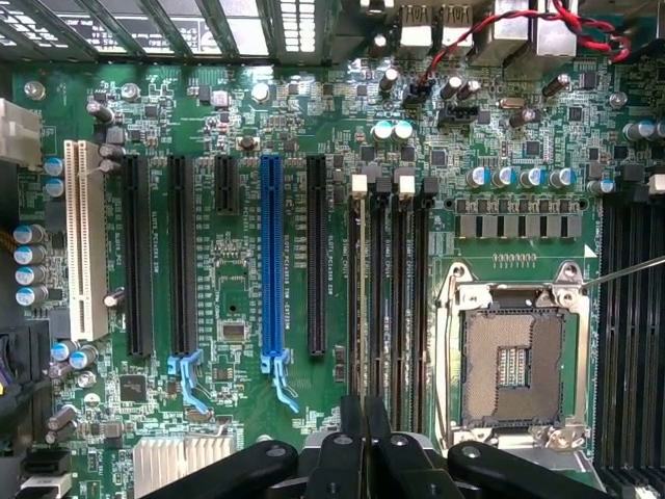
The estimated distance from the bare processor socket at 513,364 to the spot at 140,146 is 0.207m.
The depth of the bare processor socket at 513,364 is 0.201m.
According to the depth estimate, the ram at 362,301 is 0.194m from the camera.
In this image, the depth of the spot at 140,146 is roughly 0.188m.
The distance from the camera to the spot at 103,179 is 0.184m.
